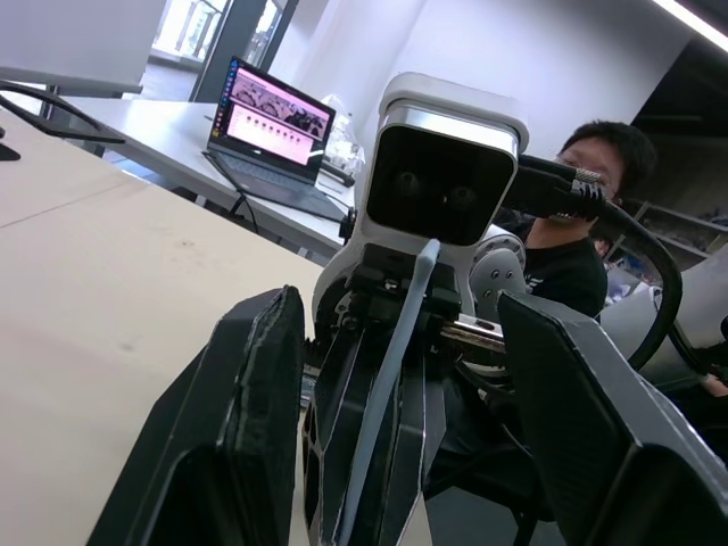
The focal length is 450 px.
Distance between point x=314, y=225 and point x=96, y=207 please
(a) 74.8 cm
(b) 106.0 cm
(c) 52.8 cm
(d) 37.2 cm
c
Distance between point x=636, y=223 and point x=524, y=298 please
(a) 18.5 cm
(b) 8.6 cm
b
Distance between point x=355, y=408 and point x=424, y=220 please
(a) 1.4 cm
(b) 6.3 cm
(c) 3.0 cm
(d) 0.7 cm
b
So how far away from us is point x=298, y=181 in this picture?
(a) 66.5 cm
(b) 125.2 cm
b
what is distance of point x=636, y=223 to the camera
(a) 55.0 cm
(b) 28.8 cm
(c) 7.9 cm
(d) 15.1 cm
d
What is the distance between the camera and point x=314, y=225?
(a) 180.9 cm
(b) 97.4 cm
b
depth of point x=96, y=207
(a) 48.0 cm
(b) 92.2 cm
a
